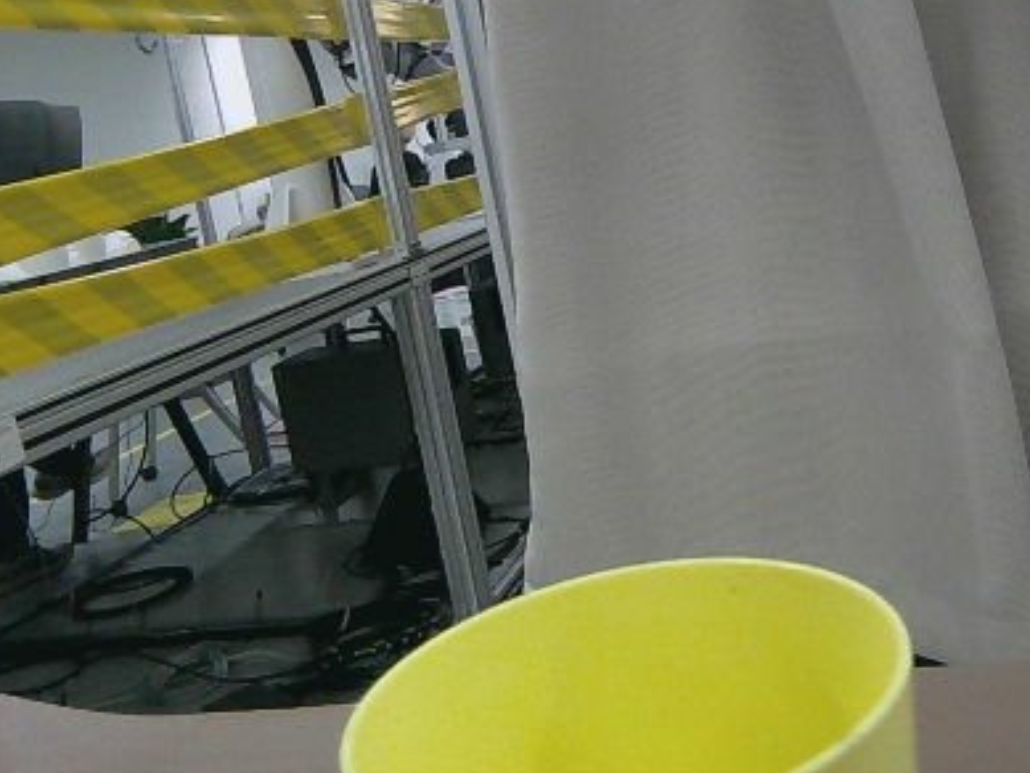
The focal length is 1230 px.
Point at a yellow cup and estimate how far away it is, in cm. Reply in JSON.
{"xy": [689, 708], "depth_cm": 18.9}
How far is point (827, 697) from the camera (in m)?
0.18
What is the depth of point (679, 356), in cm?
91.8
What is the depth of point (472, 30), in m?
0.96
